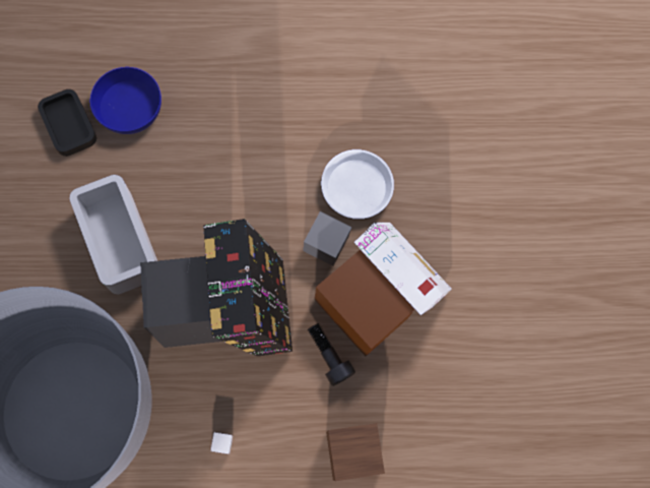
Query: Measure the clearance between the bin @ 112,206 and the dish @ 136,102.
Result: About 6.1 cm
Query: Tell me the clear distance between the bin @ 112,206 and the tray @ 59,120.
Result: About 6.1 cm
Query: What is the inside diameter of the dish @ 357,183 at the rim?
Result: About 7.8 cm
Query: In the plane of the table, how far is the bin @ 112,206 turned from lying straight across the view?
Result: About 66°
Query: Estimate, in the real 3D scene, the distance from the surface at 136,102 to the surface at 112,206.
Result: About 13.3 cm
